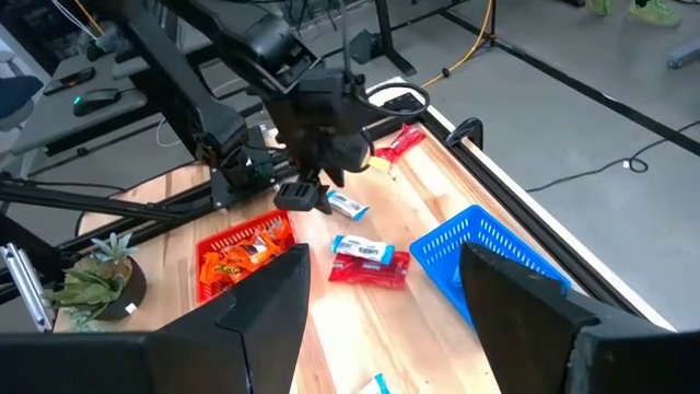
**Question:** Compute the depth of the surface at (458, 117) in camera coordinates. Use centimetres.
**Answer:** I'd estimate 204.1 centimetres.

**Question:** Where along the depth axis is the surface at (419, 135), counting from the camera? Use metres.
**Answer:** Approximately 0.678 metres.

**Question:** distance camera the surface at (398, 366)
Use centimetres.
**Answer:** 41.8 centimetres from the camera.

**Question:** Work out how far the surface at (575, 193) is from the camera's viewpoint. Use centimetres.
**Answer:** About 153.7 centimetres from the camera.

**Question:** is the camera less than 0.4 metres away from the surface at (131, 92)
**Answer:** no

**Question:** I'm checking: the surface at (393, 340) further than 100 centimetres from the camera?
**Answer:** no

